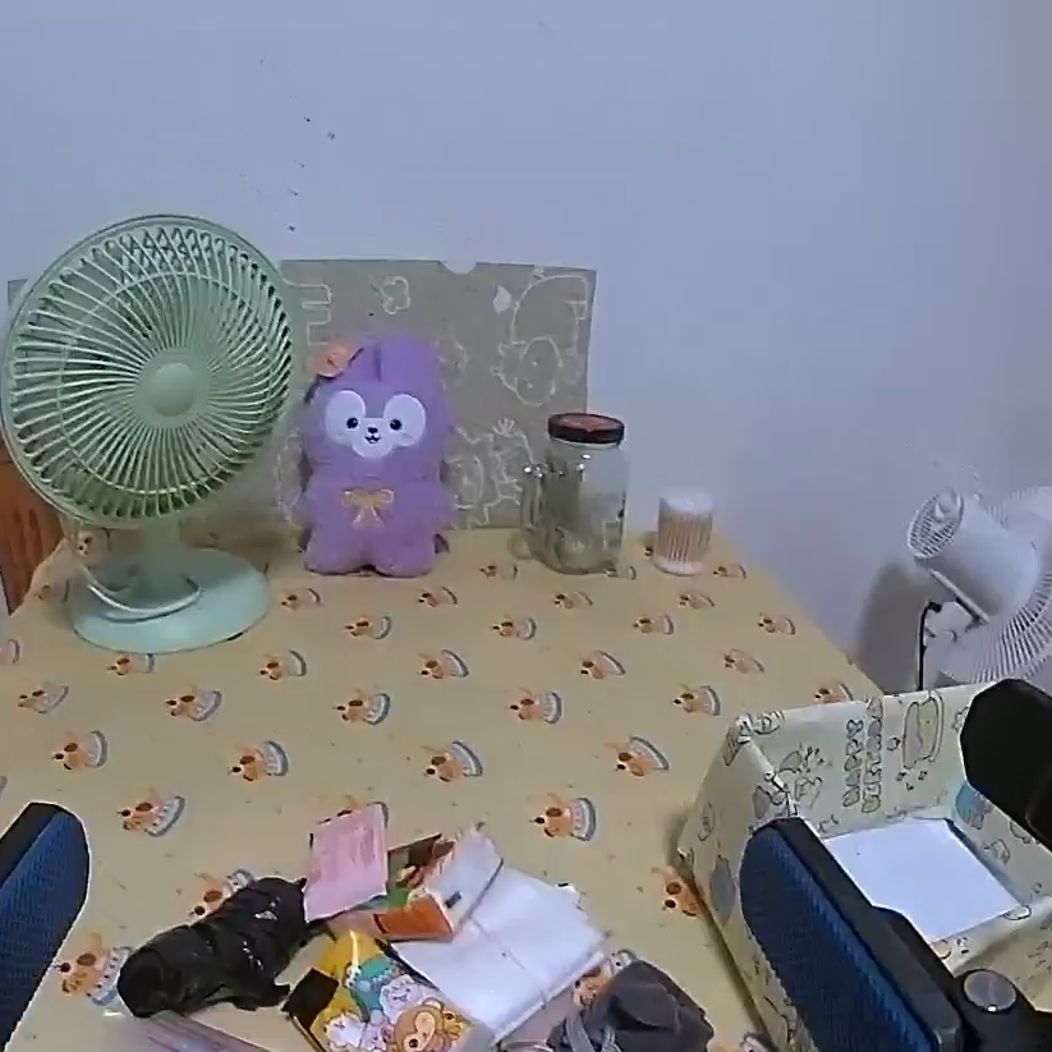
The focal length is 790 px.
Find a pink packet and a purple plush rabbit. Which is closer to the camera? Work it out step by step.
Pink packet: pixel (348, 849), depth: about 37.2 cm
Purple plush rabbit: pixel (376, 427), depth: about 69.9 cm
Comparison: 37.2 < 69.9
Closer to the camera: pink packet
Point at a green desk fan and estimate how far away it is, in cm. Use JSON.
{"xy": [148, 352], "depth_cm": 47.0}
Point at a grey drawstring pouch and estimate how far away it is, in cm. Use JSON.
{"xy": [639, 1038], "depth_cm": 23.9}
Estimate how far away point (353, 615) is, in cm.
65.2
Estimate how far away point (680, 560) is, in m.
0.74
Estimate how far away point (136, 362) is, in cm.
46.8
